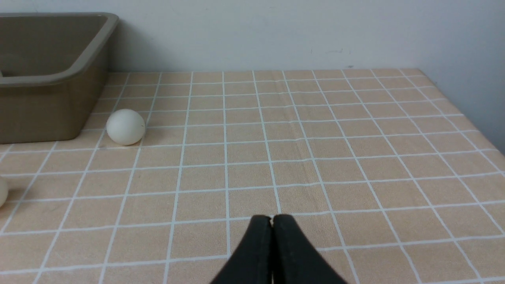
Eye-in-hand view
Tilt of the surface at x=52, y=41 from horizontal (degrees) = 83
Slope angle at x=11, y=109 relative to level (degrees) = 75
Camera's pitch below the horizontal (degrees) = 36
